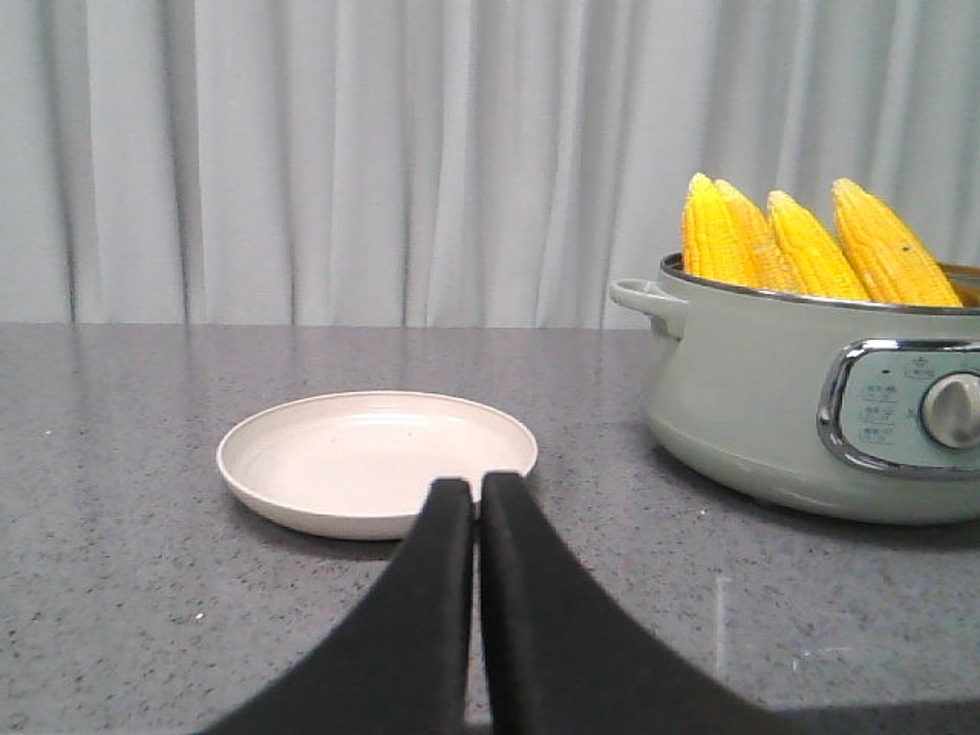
To line up with the white plate, the gripper must shift left.
